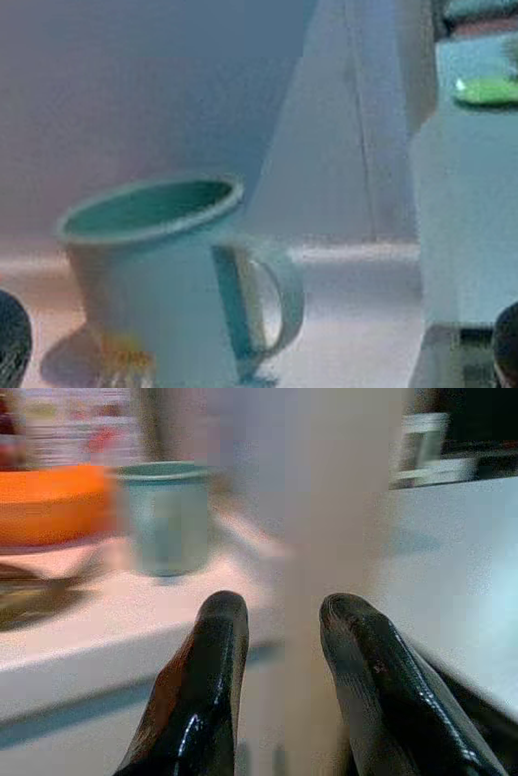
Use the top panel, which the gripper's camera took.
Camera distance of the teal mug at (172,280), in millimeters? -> 293
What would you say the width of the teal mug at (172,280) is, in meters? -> 0.07
